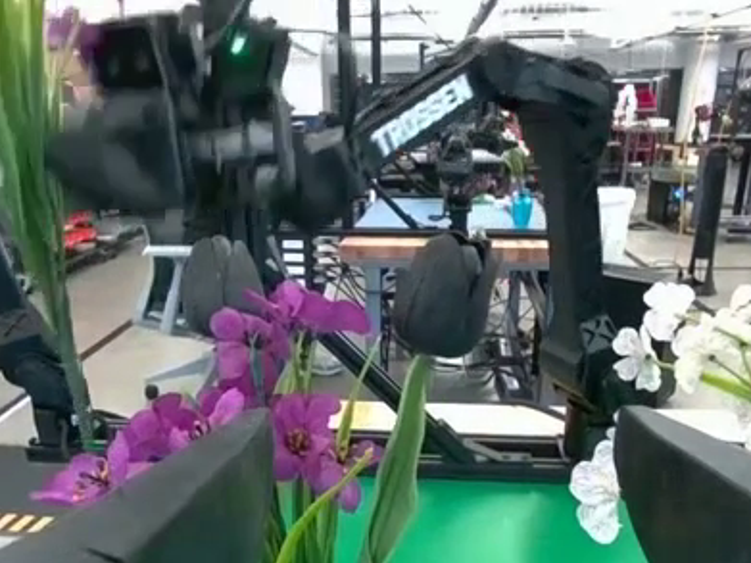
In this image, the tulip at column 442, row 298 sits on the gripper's right.
